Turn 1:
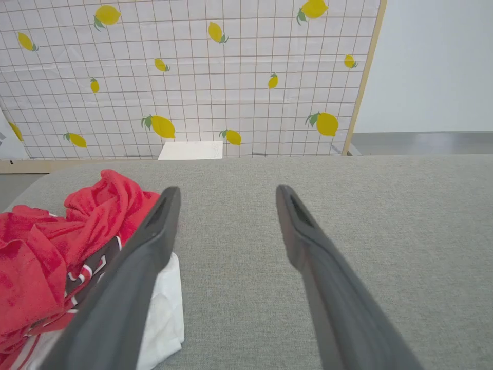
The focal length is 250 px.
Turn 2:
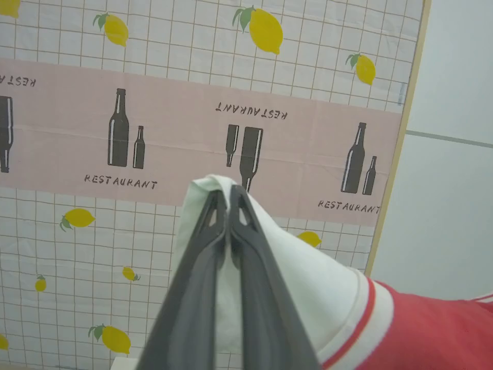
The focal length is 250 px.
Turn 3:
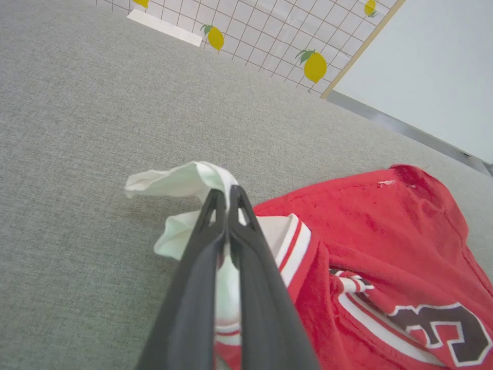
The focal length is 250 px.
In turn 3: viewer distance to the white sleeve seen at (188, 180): 12.1 cm
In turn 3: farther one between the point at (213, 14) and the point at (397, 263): the point at (213, 14)
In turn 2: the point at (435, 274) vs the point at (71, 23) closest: the point at (71, 23)
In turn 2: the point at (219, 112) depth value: 59.4 cm
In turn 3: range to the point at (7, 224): 12.5 cm
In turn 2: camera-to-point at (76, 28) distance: 49.4 cm
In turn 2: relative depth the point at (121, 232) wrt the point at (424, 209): -37.0 cm
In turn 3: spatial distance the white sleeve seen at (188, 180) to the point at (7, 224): 10.9 cm
